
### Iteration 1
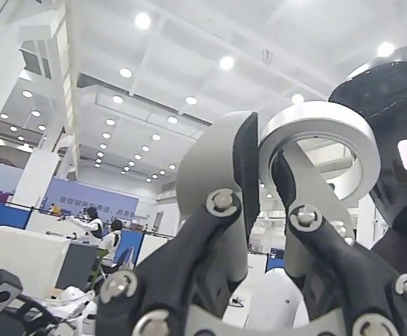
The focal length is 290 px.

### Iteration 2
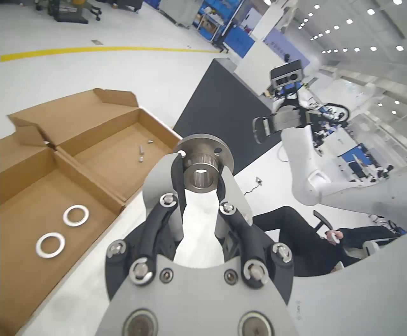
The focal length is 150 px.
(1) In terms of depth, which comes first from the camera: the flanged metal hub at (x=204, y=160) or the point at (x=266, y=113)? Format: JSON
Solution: {"answer": "flanged metal hub at (x=204, y=160)"}
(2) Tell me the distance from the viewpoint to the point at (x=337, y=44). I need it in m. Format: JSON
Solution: {"answer_m": 5.09}
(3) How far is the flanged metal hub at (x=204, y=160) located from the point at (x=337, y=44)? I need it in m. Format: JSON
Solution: {"answer_m": 8.63}
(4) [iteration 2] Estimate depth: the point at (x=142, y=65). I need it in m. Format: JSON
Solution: {"answer_m": 2.33}
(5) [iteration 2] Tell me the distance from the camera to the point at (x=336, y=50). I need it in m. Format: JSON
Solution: {"answer_m": 5.25}
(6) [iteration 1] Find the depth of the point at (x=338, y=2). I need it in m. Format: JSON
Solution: {"answer_m": 3.57}
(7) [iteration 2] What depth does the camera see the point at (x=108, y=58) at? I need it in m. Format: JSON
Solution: {"answer_m": 1.97}
